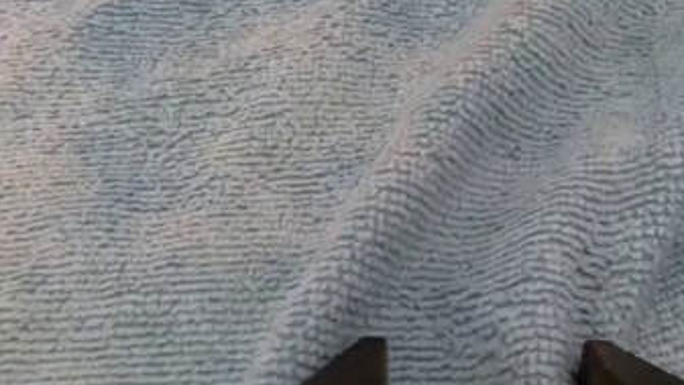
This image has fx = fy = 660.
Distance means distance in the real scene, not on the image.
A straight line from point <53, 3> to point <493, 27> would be 0.11 meters long.
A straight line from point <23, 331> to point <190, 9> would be 0.09 meters long.
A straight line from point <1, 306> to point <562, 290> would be 0.11 meters long.
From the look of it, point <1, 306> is 0.14 meters from the camera.
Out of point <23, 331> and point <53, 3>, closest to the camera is point <23, 331>.
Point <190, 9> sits 0.17 meters from the camera.
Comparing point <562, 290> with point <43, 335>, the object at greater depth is point <43, 335>.
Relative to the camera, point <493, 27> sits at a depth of 0.15 meters.
